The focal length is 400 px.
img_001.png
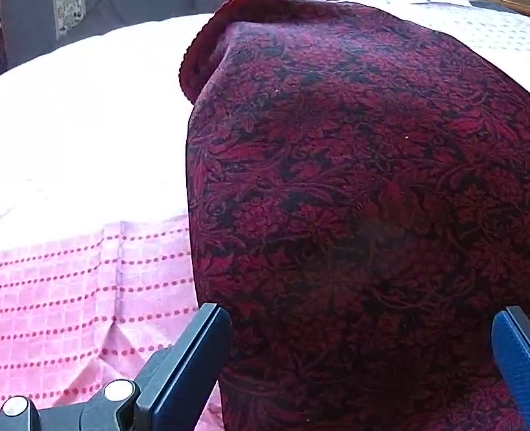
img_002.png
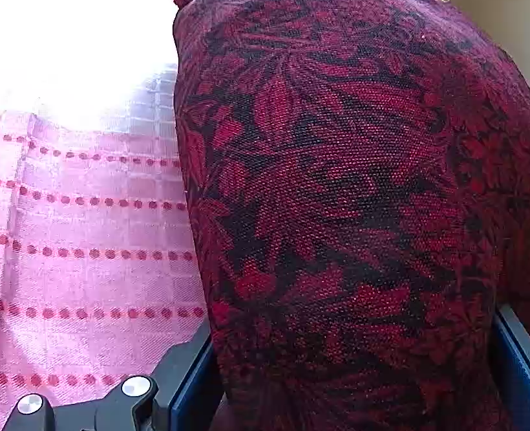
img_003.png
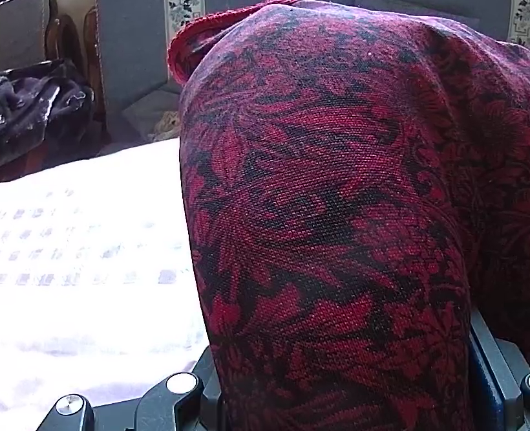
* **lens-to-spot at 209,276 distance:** 9.2 cm
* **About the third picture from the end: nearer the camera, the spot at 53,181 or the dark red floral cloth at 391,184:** the dark red floral cloth at 391,184
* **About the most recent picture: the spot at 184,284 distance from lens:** 23.7 cm
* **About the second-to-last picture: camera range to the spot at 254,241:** 8.6 cm
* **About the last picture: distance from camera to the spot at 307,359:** 7.9 cm
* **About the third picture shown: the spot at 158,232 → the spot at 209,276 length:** 19.6 cm
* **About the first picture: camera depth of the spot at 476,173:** 14.2 cm
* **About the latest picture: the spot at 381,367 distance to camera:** 7.6 cm
